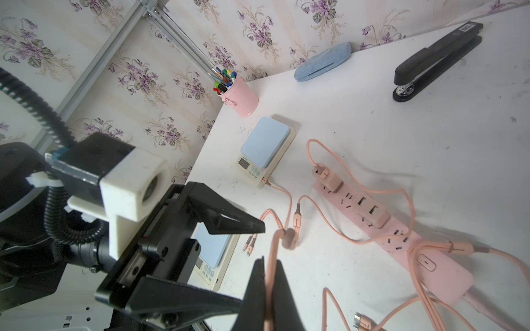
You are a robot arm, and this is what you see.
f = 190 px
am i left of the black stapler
yes
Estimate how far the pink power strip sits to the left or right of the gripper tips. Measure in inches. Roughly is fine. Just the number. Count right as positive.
+8
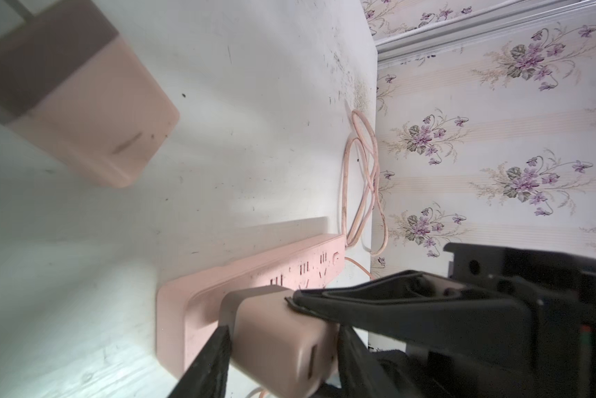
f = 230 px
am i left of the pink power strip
yes
